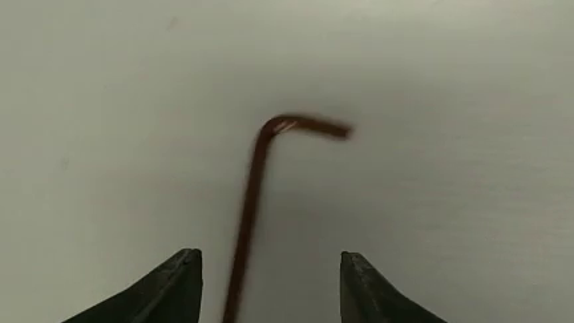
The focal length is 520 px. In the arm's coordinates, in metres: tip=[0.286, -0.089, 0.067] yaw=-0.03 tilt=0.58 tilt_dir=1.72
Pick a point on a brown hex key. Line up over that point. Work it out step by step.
Brown hex key: pixel (278, 125)
Going straight down, the gripper lands at: (291, 203)
Error right in the picture ≈ -0.005 m
Error up in the picture ≈ 0.031 m
Picture right, in the arm's axes = (cos(yaw), sin(yaw)) = (cos(-0.03), sin(-0.03)) = (1.000, -0.030)
Picture up, in the arm's axes = (-sin(yaw), cos(yaw)) = (0.030, 1.000)
Move = error right · picture right + error up · picture up = -0.005 · (1.000, -0.030) + 0.031 · (0.030, 1.000) = (-0.004, 0.031) m
Target = tip + move = (0.286, -0.089) + (-0.004, 0.031) = (0.282, -0.058) m
Length of the move = √((-0.004)² + 0.031²) = 0.031 m
Lined up already (within 0.02 m)? 0.031 ≥ 0.02, so no
